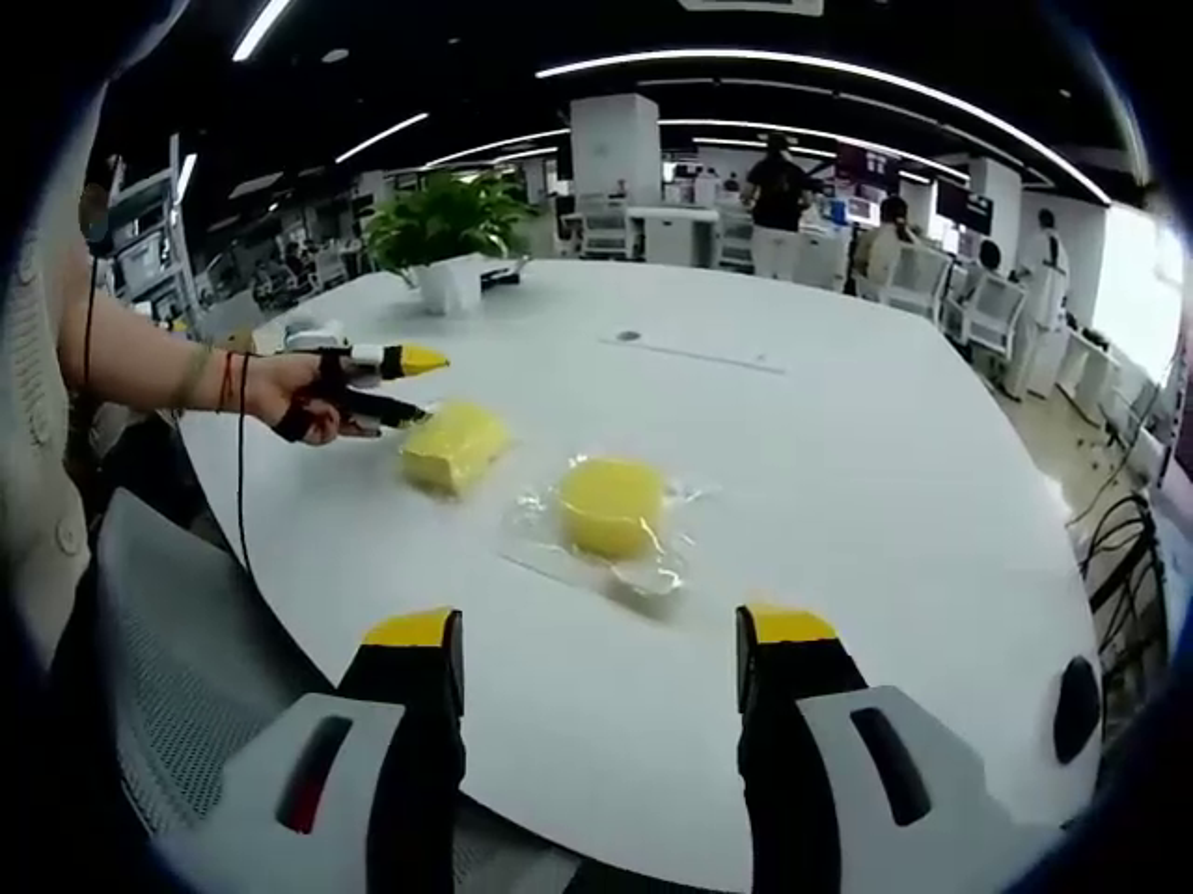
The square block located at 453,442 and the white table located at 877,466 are 434 millimeters apart.
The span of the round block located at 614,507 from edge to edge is 81 millimeters.
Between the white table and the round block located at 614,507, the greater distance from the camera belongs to the white table.
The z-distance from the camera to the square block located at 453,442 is 353 millimeters.
